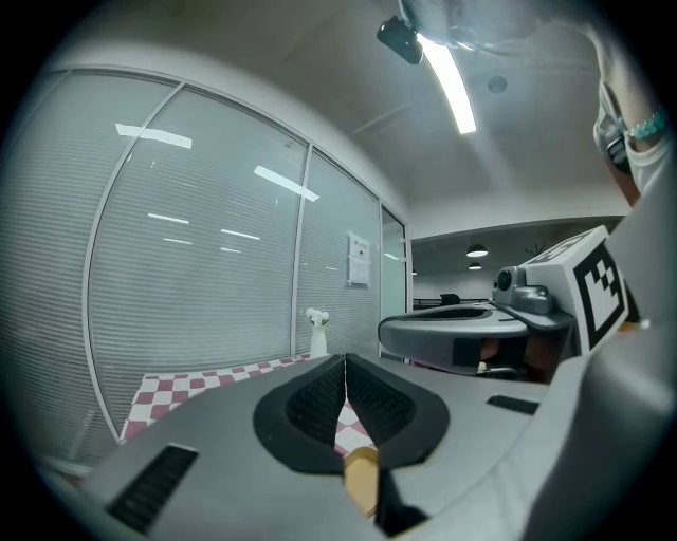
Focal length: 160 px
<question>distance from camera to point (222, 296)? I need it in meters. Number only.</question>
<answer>0.676</answer>
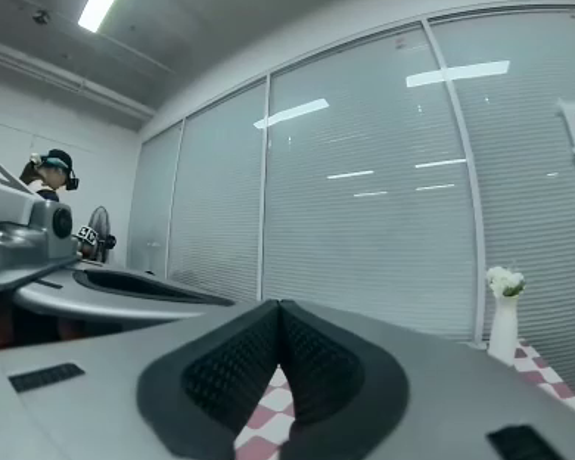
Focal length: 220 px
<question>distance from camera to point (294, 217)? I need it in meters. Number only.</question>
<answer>1.212</answer>
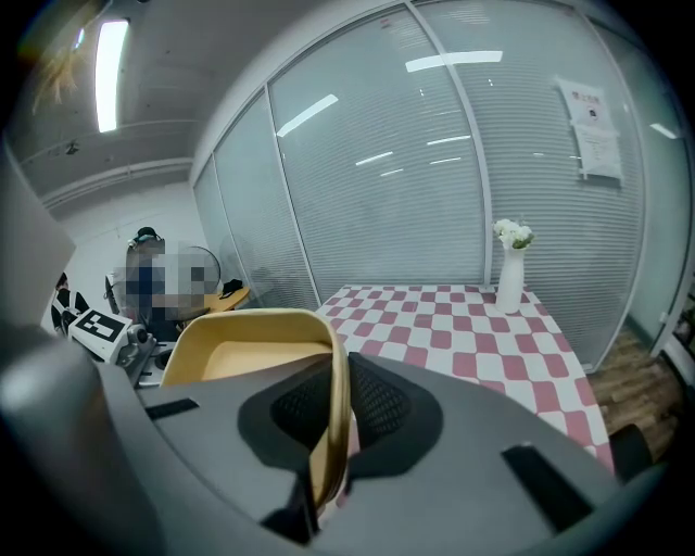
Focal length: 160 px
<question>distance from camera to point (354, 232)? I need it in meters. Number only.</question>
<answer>0.902</answer>
